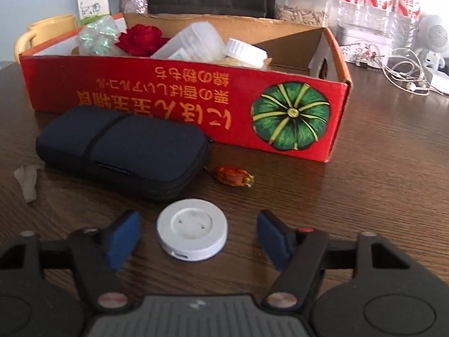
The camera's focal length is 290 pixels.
In the photo, is the red cardboard box seen at <285, 110> further right or further left than the white round disc? Answer: right
width of the white round disc more than 5.6 cm? (Y/N) Answer: N
Picture-wise, does getting the white round disc to the red cardboard box seen at <285, 110> require moving it down or up? Answer: up
